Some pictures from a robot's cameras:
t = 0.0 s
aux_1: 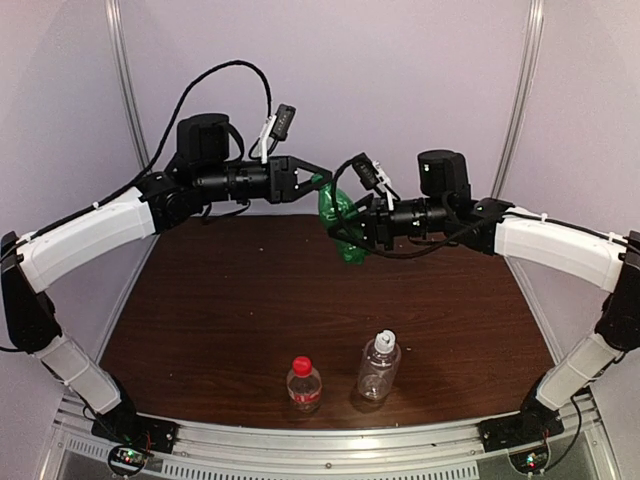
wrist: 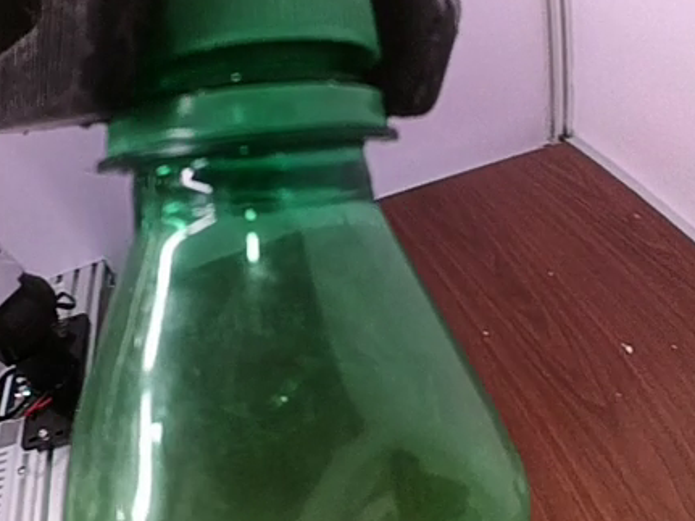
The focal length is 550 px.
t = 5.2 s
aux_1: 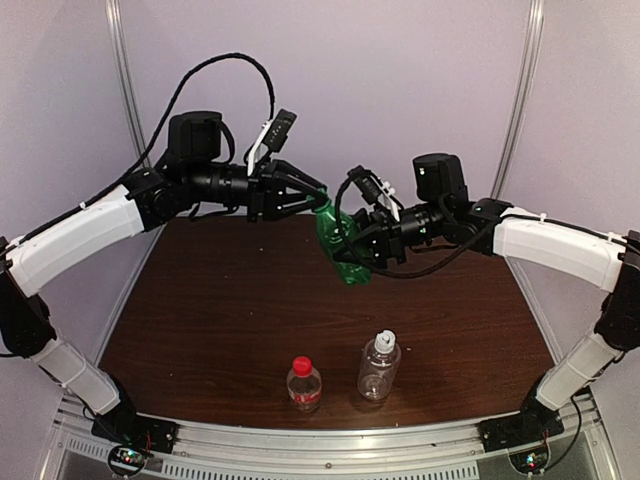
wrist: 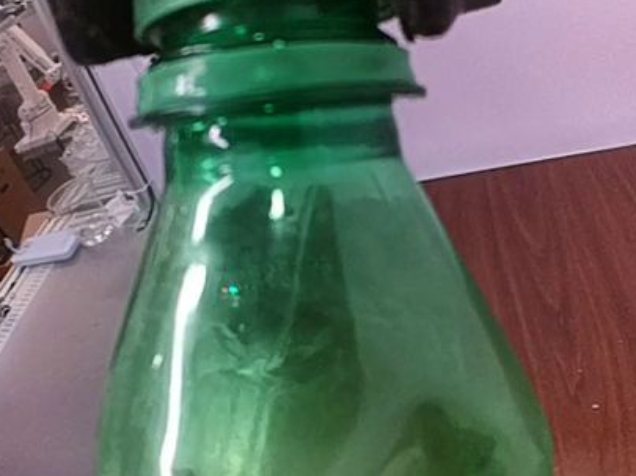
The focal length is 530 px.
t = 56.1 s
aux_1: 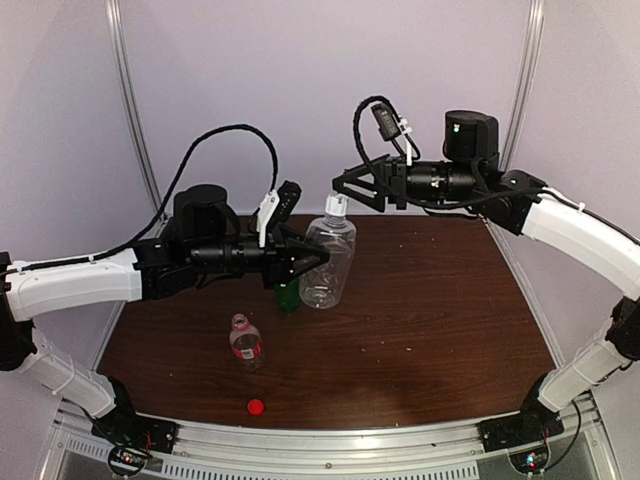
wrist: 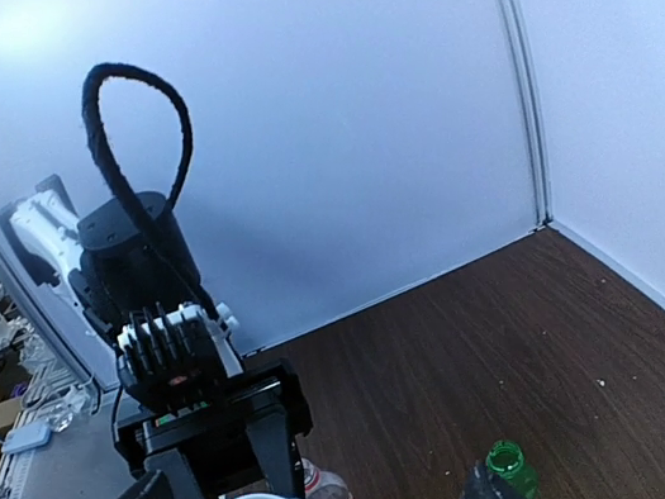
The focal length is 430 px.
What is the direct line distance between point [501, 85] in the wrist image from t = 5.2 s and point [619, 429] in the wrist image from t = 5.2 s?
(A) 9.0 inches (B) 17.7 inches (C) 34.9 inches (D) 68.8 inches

(B) 17.7 inches

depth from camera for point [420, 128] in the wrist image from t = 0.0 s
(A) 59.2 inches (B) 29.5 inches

(B) 29.5 inches

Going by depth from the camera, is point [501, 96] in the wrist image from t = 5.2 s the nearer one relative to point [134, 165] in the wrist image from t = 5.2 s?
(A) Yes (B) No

(A) Yes

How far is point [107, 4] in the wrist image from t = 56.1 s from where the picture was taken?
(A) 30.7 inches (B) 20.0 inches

(B) 20.0 inches

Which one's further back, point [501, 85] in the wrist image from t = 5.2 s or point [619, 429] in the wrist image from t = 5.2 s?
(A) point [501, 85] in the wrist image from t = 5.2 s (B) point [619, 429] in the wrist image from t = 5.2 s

(A) point [501, 85] in the wrist image from t = 5.2 s

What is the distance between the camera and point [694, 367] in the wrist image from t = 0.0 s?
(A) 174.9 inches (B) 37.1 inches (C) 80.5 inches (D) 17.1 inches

(D) 17.1 inches

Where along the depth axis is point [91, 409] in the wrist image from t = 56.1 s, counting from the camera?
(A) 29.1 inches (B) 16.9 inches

(A) 29.1 inches

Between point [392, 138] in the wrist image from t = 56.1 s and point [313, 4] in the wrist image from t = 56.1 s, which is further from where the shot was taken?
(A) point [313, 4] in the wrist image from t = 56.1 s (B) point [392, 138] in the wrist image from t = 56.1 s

(B) point [392, 138] in the wrist image from t = 56.1 s

